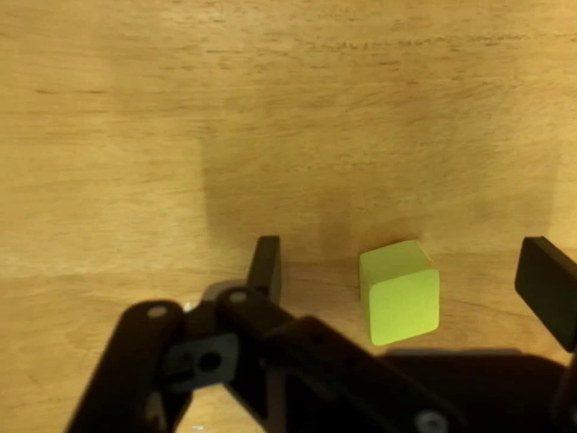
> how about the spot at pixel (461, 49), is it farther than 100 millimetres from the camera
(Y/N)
Y
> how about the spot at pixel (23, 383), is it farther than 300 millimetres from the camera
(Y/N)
N
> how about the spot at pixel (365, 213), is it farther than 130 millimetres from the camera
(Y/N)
Y
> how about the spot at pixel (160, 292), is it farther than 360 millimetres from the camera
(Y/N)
N
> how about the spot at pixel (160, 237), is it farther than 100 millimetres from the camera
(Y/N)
Y
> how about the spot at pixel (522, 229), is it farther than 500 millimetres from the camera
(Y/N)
N
